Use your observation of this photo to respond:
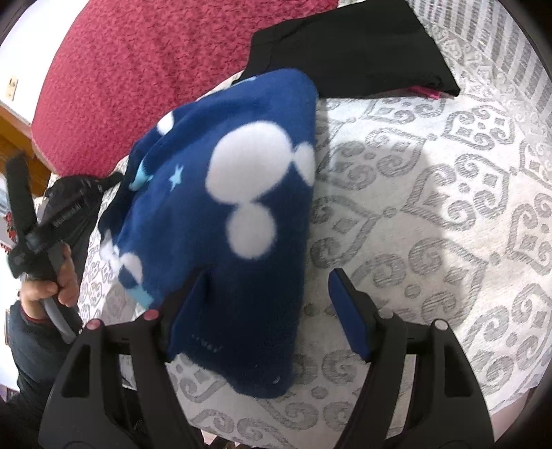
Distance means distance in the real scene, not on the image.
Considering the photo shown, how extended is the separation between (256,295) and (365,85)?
240 mm

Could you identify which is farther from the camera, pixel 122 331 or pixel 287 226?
pixel 287 226

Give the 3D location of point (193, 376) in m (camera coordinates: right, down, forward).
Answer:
(-0.073, 0.147, 0.152)

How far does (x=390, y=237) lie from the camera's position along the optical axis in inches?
5.21

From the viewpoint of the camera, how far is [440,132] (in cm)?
13.9

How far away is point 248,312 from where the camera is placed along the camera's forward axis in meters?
0.114

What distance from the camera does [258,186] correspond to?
13.0cm

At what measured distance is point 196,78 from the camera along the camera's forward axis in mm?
359

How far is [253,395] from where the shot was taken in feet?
0.347

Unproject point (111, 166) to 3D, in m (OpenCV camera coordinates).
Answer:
(-0.561, -0.198, 0.574)

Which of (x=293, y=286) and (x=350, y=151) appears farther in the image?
(x=350, y=151)

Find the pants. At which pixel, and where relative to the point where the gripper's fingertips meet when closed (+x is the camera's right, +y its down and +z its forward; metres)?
(241,172), offset (-0.020, -0.069, 0.006)

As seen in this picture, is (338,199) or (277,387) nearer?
(277,387)

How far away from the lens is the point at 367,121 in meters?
0.187

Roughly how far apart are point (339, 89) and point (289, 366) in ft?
0.911

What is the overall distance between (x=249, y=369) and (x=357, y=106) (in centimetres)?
27.0

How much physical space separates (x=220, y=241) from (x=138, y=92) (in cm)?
50.1

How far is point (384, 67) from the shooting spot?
158 millimetres

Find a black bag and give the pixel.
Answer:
[72,207]
